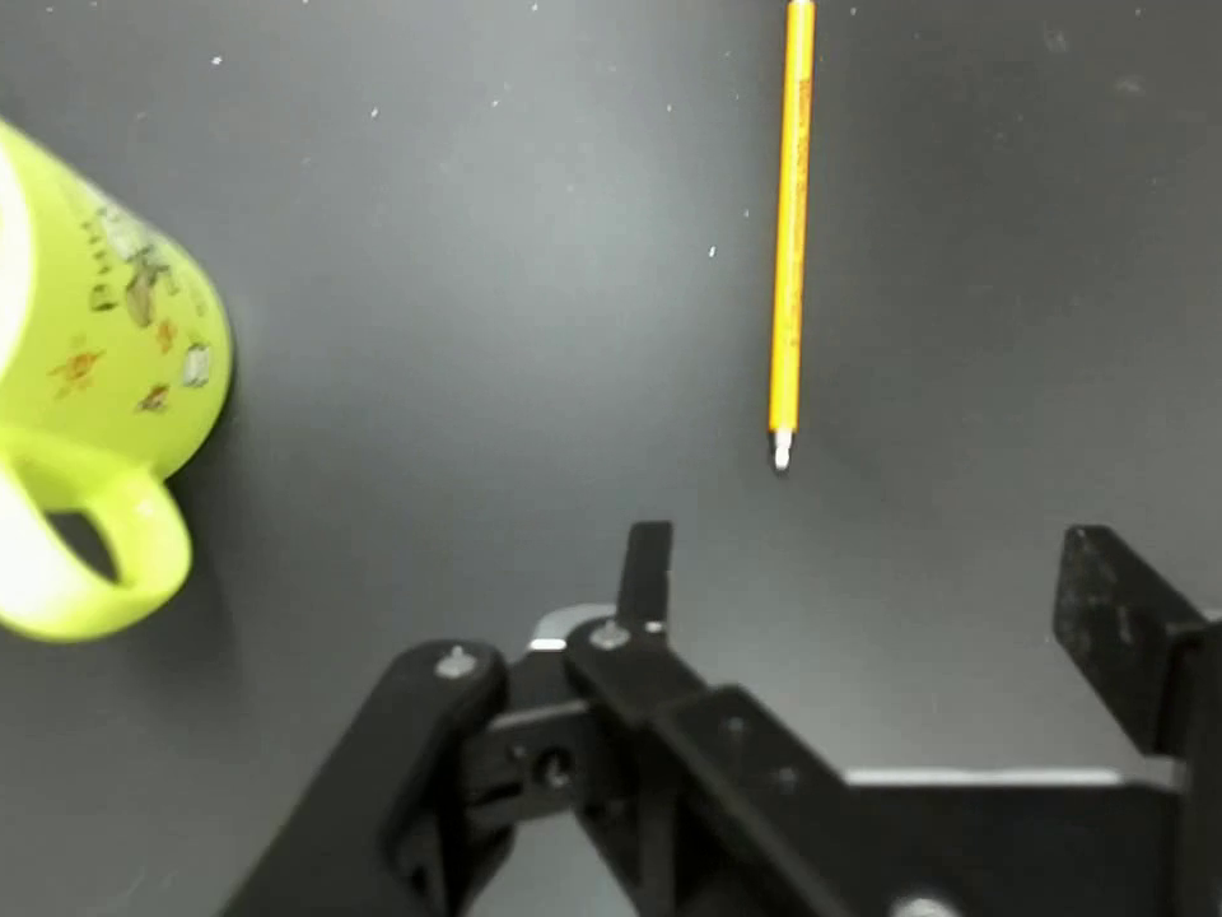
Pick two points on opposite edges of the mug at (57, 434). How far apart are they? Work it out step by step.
Actual size: about 9.7 cm
Endpoints: (57, 158), (57, 641)
Size in pixels = 641 - 158 = 483 px
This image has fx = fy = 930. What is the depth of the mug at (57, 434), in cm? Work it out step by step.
Distance = focal length * actual size / size in pixels = 930 * 9.7 / 483 = 18.7 cm
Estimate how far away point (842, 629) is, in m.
0.277
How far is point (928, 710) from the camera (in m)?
0.279
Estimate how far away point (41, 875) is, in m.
0.251
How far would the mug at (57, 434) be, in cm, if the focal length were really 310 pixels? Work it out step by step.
Distance = focal length * actual size / size in pixels = 310 * 9.7 / 483 = 6.2 cm
